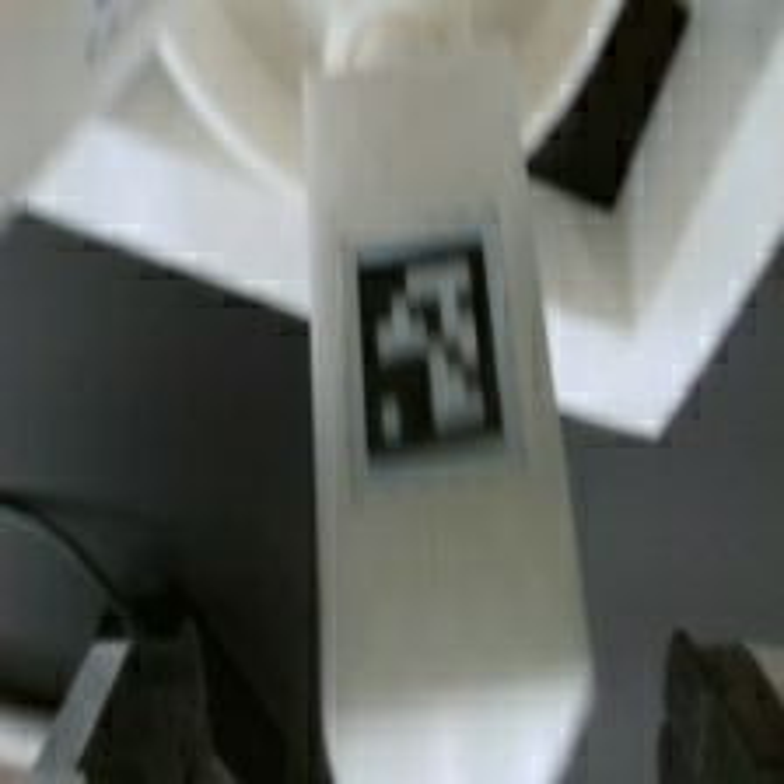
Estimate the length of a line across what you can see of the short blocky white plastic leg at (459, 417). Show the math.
True size: about 3.5 cm
Edge pixels: (316, 423), (554, 414)
Size in pixels = sqrt((554 - 316)^2 + (423 - 414)^2) = 238 px
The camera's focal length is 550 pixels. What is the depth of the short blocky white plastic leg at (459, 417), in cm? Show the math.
Depth = focal length * true size / size in pixels = 550 * 3.5 / 238 = 8.1 cm
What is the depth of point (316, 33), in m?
0.135
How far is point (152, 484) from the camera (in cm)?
23.7
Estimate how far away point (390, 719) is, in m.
0.074
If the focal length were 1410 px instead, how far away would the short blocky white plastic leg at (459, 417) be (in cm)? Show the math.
Depth = focal length * true size / size in pixels = 1410 * 3.5 / 238 = 20.7 cm
